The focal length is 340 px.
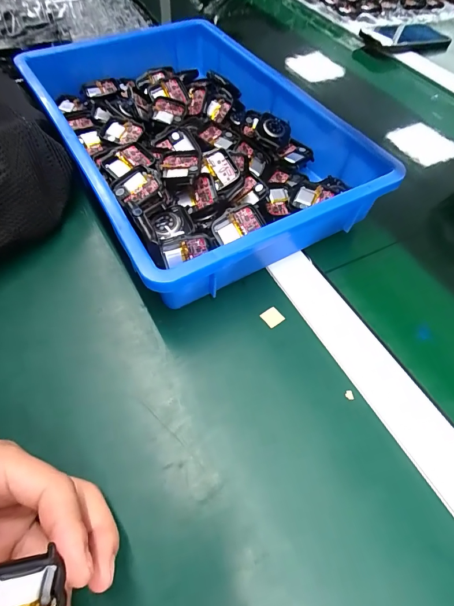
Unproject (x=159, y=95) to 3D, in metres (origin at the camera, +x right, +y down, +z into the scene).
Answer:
(-0.079, -0.240, 0.400)

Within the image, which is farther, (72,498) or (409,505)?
(409,505)

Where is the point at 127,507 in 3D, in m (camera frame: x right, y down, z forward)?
(-0.062, 0.127, 0.213)

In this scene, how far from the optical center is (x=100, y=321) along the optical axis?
0.28m

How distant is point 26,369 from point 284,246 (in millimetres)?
228

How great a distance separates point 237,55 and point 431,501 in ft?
1.58

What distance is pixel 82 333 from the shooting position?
0.28 metres

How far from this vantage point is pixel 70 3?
401mm

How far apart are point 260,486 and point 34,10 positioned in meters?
0.53

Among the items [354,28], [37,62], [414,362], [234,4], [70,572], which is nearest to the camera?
[70,572]

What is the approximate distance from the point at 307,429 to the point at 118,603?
14.8 cm

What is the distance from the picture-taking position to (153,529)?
0.21 meters

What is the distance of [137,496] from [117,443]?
36 millimetres

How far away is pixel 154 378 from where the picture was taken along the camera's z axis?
0.848ft

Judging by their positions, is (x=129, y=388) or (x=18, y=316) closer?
(x=129, y=388)

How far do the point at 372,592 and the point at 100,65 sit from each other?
0.57 m

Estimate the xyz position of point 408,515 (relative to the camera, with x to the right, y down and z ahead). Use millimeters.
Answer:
(113, 132, 215)

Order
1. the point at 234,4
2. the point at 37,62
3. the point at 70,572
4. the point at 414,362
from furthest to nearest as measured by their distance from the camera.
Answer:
the point at 234,4, the point at 37,62, the point at 414,362, the point at 70,572

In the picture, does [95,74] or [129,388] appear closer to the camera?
[129,388]

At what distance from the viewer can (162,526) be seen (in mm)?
210

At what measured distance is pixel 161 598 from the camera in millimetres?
193

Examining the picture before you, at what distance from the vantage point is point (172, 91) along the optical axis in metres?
0.40

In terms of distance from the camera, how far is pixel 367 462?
9.14 inches
